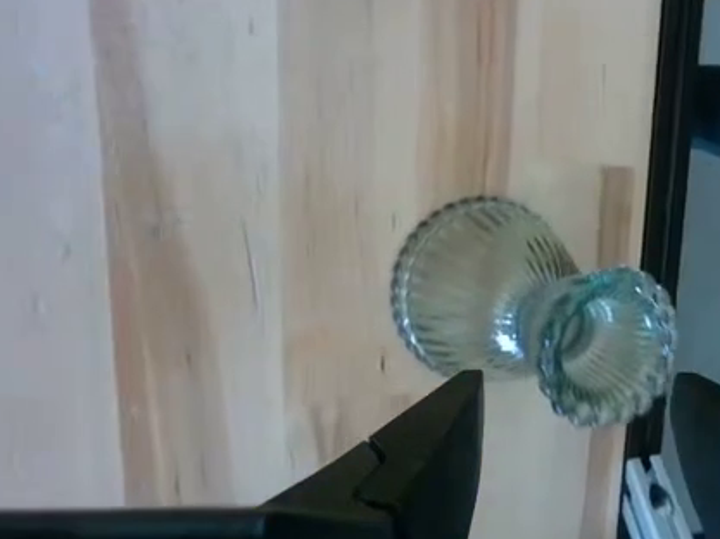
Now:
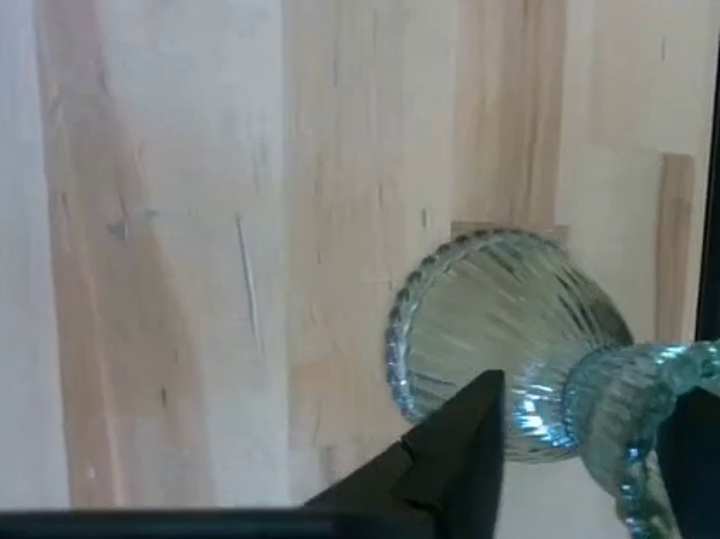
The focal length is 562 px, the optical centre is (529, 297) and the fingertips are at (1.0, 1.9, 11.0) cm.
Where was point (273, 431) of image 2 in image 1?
[272, 390]
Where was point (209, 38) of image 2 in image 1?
[222, 82]
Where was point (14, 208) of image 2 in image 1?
[81, 215]
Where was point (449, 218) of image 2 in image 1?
[415, 219]
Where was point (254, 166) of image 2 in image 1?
[257, 181]
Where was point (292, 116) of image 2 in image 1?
[286, 142]
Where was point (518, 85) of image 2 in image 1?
[473, 110]
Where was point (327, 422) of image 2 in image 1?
[314, 386]
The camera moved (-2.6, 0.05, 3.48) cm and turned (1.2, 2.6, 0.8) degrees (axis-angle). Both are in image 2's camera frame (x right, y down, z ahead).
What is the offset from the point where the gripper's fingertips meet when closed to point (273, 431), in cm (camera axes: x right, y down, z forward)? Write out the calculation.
Same point in image 1: (272, 390)
Lens distortion: small
Corrected for the turn = (272, 390) rotated by (-1.2, -2.6, -0.8) degrees = (241, 408)
Parallax in x = 241 - 273 = -32 px
Pixels from centre = 241 - 529 = -288 px
Depth = (focal length * move right - pixels from centre * move ahead) / parallax = (562 * (-2.6) - (-288) * 3.48) / (-32) = (-1461.2 - (-1002.24)) / (-32) = -458.96 / (-32) = 14.3 cm
Right of the camera = (x - centre x) * depth / focal length = (273 - 529) * 14.3 / 562 = -6.5 cm
Down from the camera = (y - centre y) * depth / focal length = (431 - 297) * 14.3 / 562 = 3.4 cm
From the fingertips = (right, down, depth) - fingertips = (-6.5, 3.4, 14.3) - (1.0, 1.9, 11.0) = (-7.5, 1.5, 3.3) cm
Would the fingertips close on that exact spot? no
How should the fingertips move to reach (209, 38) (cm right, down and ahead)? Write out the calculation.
Same point in image 1: (222, 82)
Lens distortion: small
Corrected for the turn = (222, 82) rotated by (-1.2, -2.6, -0.8) degrees = (188, 94)
Parallax in y = 94 - 38 = 56 px
Pixels from centre = 94 - 297 = -203 px
Depth = (focal length * move down - pixels from centre * move ahead) / parallax = (562 * 0.05 - (-203) * 3.48) / 56 = (28.1 - (-706.44)) / 56 = 734.54 / 56 = 13.1 cm
Right of the camera ≈ -7.6 cm
Down from the camera ≈ -6.1 cm
From the fingertips = (right, down, depth) - fingertips = (-7.6, -6.1, 13.1) - (1.0, 1.9, 11.0) = (-8.6, -8.0, 2.1) cm
Would the fingertips close on that exact spot? no
